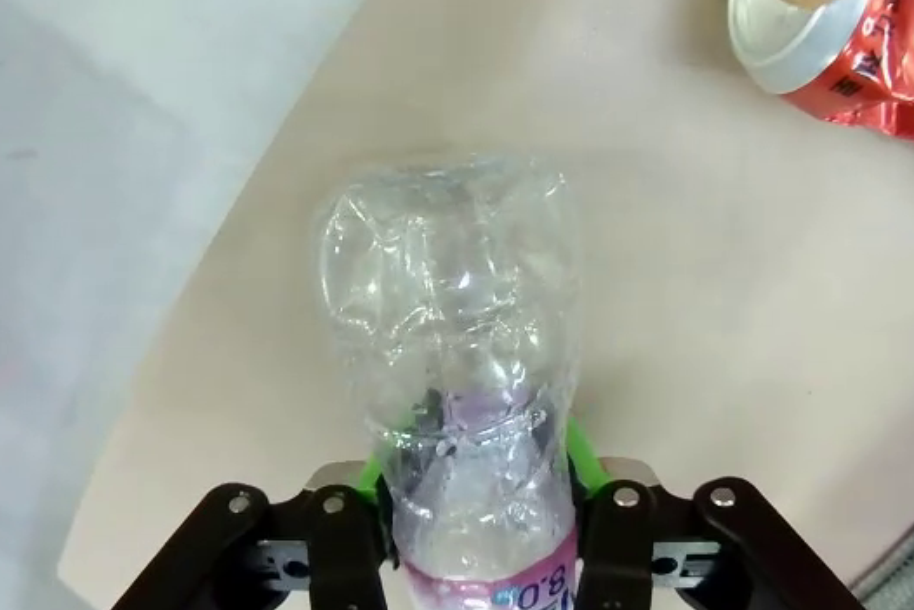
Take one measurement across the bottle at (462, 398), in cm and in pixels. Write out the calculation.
Physical span ≈ 4.4 cm
Endpoints: (358, 401), (570, 396)
Apparent span = √((570 - 358)² + (401 - 396)²) = 212 px
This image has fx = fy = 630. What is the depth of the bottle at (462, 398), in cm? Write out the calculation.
Depth = focal length × physical span / apparent span = 630 × 4.4 / 212 = 13.1 cm
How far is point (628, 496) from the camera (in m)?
0.105
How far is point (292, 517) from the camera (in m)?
0.107
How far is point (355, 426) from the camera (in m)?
0.163
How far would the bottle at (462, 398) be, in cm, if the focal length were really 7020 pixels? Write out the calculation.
Depth = focal length × physical span / apparent span = 7020 × 4.4 / 212 = 145.7 cm
